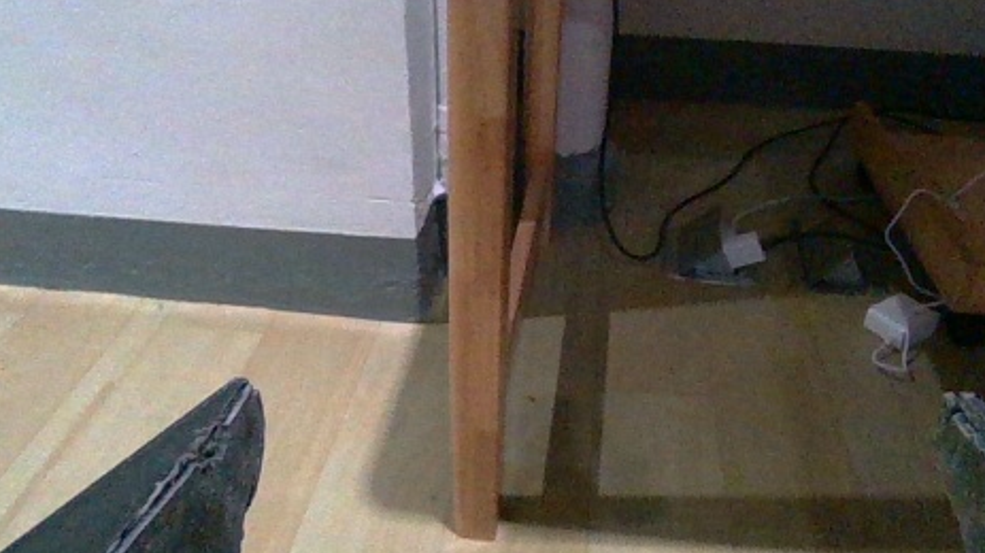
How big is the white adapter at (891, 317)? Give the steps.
Actual span: about 6.5 cm
Edges: (872, 307), (928, 337)
Span in the image = sqrt((928 - 872)^2 + (337 - 307)^2) = 64 px
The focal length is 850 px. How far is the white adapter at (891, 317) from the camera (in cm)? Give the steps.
Distance from the camera = focal length * actual span / span in the image = 850 * 6.5 / 64 = 86.3 cm
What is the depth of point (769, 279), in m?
1.029
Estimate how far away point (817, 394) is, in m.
0.856
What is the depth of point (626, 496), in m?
0.734
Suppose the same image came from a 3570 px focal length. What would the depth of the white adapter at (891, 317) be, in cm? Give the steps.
Distance from the camera = focal length * actual span / span in the image = 3570 * 6.5 / 64 = 362.6 cm
